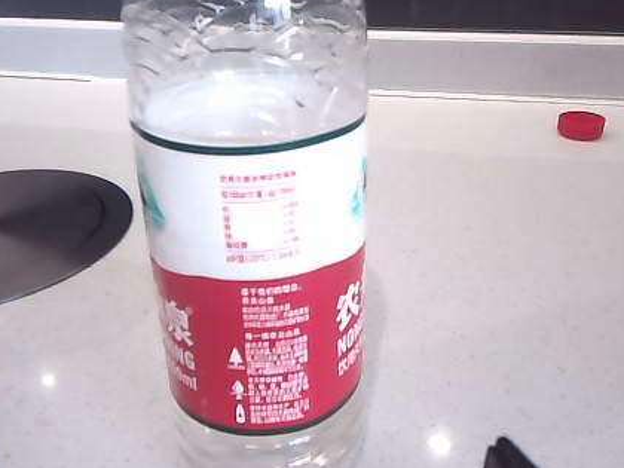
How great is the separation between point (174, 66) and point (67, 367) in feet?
0.589

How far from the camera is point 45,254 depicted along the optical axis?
0.371 meters

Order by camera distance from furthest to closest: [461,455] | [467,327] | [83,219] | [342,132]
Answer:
[83,219]
[467,327]
[461,455]
[342,132]

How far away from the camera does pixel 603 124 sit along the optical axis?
0.512 m

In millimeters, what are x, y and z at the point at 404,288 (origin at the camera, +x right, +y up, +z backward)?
(47, -27, -341)

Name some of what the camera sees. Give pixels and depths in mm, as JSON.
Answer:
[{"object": "small red cap", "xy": [581, 125], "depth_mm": 511}, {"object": "bottle", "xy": [253, 186], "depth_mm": 167}]

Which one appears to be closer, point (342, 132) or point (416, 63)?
point (342, 132)

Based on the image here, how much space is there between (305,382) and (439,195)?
25.9 cm

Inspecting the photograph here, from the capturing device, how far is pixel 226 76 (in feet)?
0.517

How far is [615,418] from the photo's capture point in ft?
0.861

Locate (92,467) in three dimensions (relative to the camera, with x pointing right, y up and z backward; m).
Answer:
(-0.078, -0.083, -0.245)

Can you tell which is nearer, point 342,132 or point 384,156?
point 342,132

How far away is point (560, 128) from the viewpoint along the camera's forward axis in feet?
1.704

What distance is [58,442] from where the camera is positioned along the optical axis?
0.838 feet

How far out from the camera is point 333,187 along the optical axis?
17.4cm

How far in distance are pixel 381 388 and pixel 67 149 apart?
1.126 feet

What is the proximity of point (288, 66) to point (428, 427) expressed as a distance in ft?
0.518

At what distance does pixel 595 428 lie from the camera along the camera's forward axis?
0.846 feet
